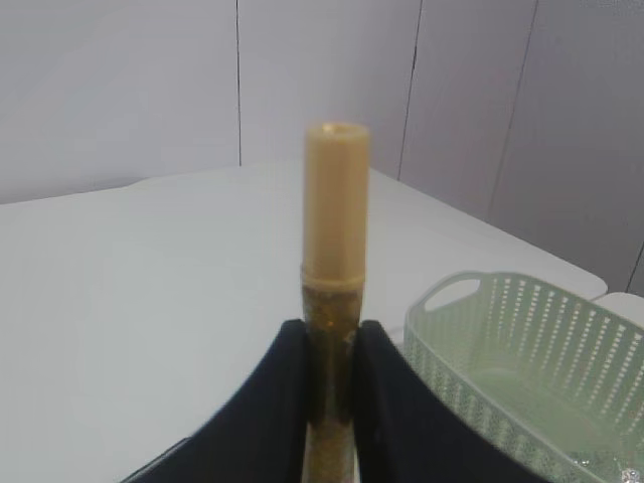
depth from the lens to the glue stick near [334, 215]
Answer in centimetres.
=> 9.9
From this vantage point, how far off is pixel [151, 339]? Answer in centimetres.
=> 46.1
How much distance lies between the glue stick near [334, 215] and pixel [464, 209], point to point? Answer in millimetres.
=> 1175
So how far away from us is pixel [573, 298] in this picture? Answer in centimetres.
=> 41.3
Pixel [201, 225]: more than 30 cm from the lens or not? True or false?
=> True
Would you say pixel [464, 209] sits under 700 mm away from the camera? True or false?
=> False
